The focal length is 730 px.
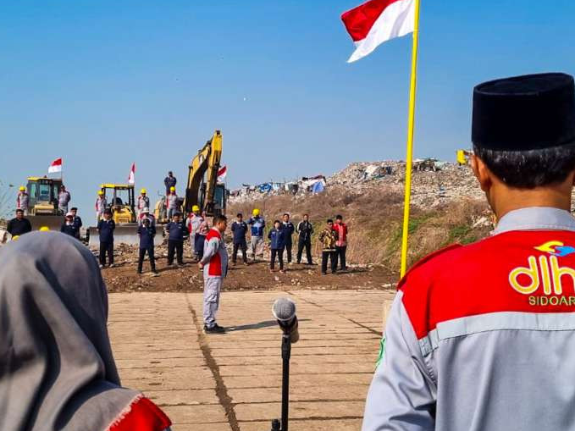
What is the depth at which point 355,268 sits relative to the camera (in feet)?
71.0

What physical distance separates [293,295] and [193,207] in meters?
9.62

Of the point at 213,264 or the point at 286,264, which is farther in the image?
the point at 286,264

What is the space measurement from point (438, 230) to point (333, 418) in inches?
627

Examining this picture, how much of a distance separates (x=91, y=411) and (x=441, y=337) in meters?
0.78

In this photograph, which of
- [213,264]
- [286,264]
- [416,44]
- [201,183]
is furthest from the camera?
[201,183]

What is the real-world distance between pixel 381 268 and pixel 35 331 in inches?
803

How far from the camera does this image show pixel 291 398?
22.8 ft

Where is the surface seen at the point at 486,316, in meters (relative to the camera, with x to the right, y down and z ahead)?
(0.44, 0.22, 1.62)

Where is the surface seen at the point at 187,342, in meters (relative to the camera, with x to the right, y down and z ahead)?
(-1.40, 1.78, 10.15)

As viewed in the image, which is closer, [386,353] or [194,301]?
[386,353]

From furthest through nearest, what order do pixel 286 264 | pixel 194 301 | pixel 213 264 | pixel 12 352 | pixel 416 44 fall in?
pixel 286 264 → pixel 194 301 → pixel 213 264 → pixel 416 44 → pixel 12 352

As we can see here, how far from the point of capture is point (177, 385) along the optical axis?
747 centimetres

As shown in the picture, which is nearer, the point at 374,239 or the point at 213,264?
the point at 213,264

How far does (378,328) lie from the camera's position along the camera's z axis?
11.6 m

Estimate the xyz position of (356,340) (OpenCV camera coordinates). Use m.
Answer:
(0.98, 1.78, 10.36)

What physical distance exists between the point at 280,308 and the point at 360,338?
780 centimetres

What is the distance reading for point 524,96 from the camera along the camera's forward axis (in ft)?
5.84

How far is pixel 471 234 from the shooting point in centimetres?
2011

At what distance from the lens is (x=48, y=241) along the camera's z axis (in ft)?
5.63

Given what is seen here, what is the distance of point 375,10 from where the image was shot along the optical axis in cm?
858

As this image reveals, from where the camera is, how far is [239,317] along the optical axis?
1282 centimetres

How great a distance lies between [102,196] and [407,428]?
26.2 metres
